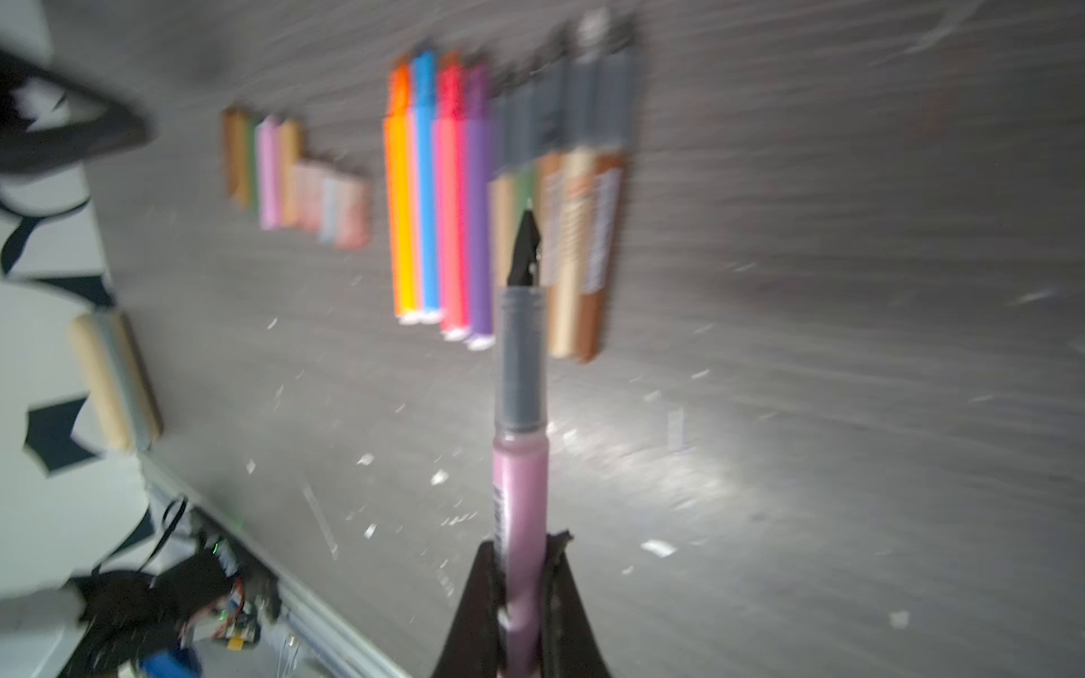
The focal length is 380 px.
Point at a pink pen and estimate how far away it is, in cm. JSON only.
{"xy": [521, 472], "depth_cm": 7.4}
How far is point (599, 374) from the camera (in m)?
0.174
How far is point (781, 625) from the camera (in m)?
0.156
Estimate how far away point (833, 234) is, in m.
0.122
